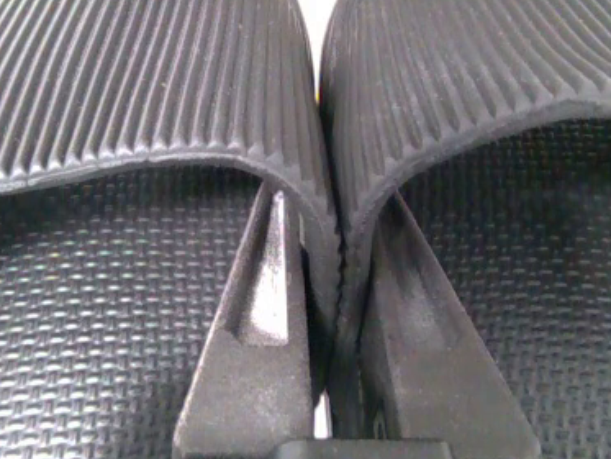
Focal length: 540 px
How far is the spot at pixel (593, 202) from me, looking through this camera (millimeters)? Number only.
134
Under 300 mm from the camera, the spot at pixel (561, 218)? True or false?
true
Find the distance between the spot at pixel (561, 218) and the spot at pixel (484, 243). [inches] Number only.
0.9
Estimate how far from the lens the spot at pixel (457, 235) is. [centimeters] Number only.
12.6
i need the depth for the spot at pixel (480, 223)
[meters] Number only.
0.127
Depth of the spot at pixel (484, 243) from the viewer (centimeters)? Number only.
12.5
